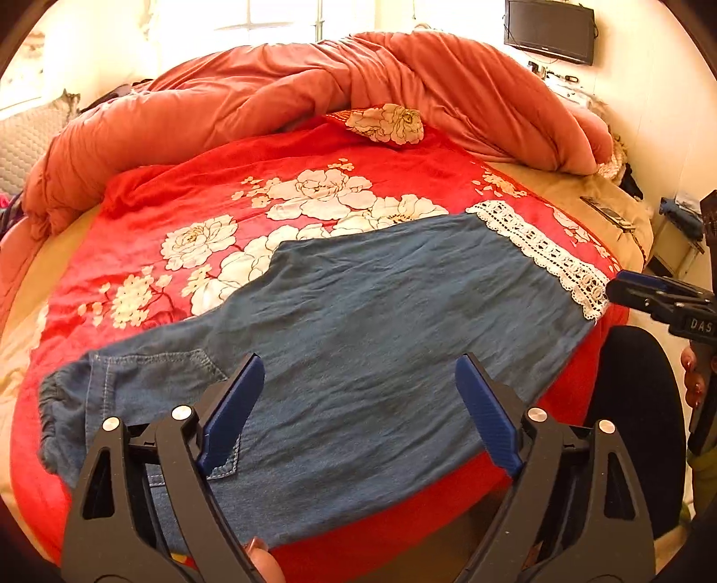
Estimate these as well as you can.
Checking: how far is the surface at (515, 201) from my camera right now? A rough figure will do. Spell it out.
three hundred seventy-seven millimetres

Checking: how far is the surface at (301, 65) from my camera right now? A rough figure will do. Spell it out.
four hundred eighty-nine millimetres

Checking: how far is the surface at (221, 137) from my camera right now? A rough figure will do. Spell it out.
four hundred sixty-six millimetres

Checking: how far is the surface at (427, 213) from my camera right now? A rough figure will do. Spell it out.
three hundred forty-six millimetres

Checking: how far is the surface at (383, 357) from my camera right now? A rough figure will do. Spell it out.
one hundred seventy-seven millimetres

